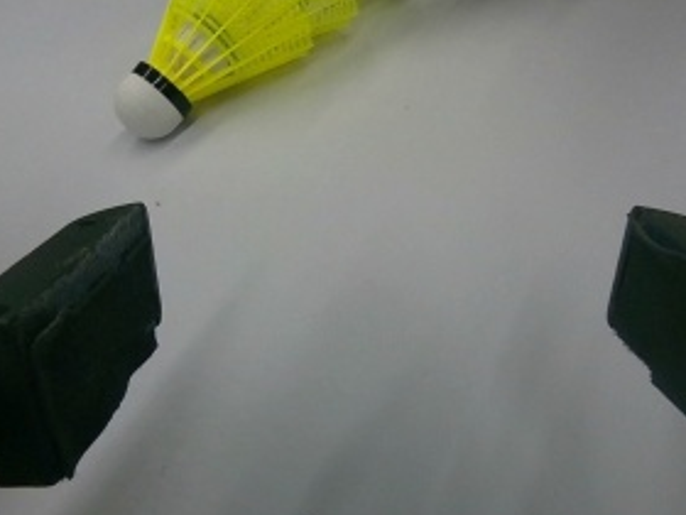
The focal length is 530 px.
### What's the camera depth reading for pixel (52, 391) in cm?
About 6.8 centimeters.

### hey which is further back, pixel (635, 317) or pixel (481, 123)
Pixel (481, 123), it's more distant.

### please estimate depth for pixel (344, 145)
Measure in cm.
Close to 20.2 centimeters.

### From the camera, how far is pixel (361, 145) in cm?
The depth is 20.1 centimeters.

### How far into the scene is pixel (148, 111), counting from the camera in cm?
Close to 20.9 centimeters.

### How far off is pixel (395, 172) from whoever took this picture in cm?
Looks like 18.9 centimeters.

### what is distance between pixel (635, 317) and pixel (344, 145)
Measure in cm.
Somewhere around 13.7 centimeters.

